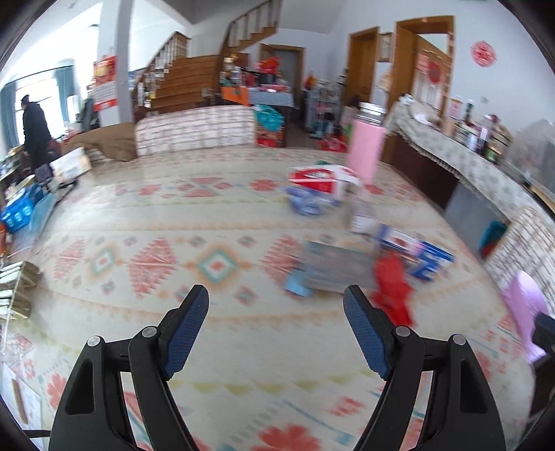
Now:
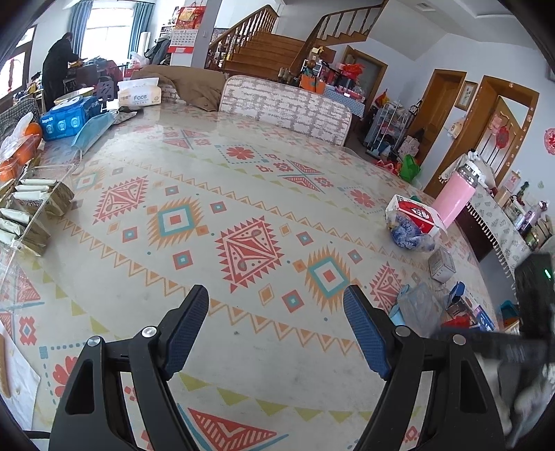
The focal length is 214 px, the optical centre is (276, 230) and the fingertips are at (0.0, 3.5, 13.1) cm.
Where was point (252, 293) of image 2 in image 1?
[153, 297]
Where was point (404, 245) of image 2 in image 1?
[307, 212]
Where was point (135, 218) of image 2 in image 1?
[79, 269]
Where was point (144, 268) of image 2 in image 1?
[87, 301]
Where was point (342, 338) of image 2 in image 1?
[228, 316]
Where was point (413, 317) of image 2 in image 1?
[313, 276]
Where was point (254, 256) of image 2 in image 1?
[154, 269]
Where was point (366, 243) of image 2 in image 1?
[260, 225]
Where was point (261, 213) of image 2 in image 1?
[161, 234]
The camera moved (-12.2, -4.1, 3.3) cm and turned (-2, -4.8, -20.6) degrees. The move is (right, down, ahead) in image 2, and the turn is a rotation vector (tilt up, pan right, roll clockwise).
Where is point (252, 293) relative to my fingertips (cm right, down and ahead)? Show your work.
In image 1: (153, 297)
Lens distortion: too large to triangulate
Estimated depth ≈ 19.3 cm
Right of the camera ≈ -2.2 cm
Down from the camera ≈ 5.9 cm
From the fingertips = (right, down, depth) - fingertips = (-2.2, 5.9, 19.3) - (0.0, 3.5, 13.1) = (-2.2, 2.4, 6.2) cm
If I closed now, would that point be between the fingertips? no
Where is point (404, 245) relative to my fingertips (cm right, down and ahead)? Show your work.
In image 1: (307, 212)
Lens distortion: too large to triangulate
Estimated depth ≈ 30.0 cm
Right of the camera ≈ 20.6 cm
Down from the camera ≈ 2.3 cm
From the fingertips = (right, down, depth) - fingertips = (20.6, 2.3, 30.0) - (0.0, 3.5, 13.1) = (20.6, -1.2, 16.9) cm
If I closed now, would that point be between the fingertips? no
